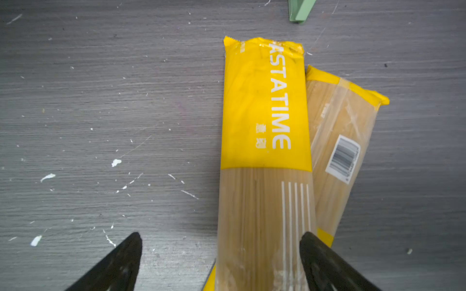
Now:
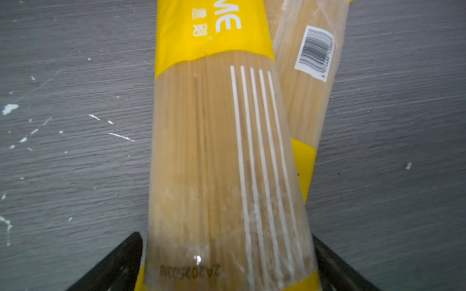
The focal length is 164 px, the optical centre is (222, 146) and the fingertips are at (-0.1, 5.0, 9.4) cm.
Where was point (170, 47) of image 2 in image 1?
[237, 151]
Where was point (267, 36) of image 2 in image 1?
[308, 155]
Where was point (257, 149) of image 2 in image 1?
[295, 246]
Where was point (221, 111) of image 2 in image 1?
[273, 214]
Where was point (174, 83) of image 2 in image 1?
[240, 181]
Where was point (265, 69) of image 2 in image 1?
[304, 183]
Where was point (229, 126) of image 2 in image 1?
[277, 227]
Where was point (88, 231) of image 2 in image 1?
[165, 261]
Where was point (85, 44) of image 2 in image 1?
[167, 117]
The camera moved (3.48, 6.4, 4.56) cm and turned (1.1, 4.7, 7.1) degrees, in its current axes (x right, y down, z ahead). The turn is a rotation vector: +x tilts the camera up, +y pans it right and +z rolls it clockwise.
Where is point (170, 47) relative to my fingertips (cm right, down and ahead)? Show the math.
Match in image 1: (237, 151)
Lens distortion: small
Corrected for the turn = (237, 151) rotated by (-1.1, -4.7, -7.1) degrees = (224, 153)
Shift in y = 153 - 47 = 106 px
Pixels from centre = 153 - 146 = 7 px
Depth = (focal length * move down - pixels from centre * move ahead) / shift = (164 * 6.4 - 7 * 4.56) / 106 = (1049.6 - 31.92) / 106 = 1017.68 / 106 = 9.6 cm
Right of the camera: about -3.1 cm
Down from the camera: about -5.5 cm
Offset = (right, down, depth) - fingertips = (-3.1, -5.5, 9.6) - (-0.1, 5.0, 9.4) = (-3.0, -10.5, 0.2) cm
Between the fingers? no
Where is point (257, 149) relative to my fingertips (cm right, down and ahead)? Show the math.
Match in image 1: (295, 246)
Lens distortion: small, but non-square pixels can throw off triangulation
Estimated depth: about 7.7 cm
Right of the camera = (x - centre x) * depth / focal length = (257 - 222) * 7.7 / 164 = 1.6 cm
Down from the camera = (y - centre y) * depth / focal length = (149 - 146) * 7.7 / 164 = 0.1 cm
Offset = (right, down, depth) - fingertips = (1.6, 0.1, 7.7) - (-0.1, 5.0, 9.4) = (1.7, -4.9, -1.7) cm
Between the fingers? no
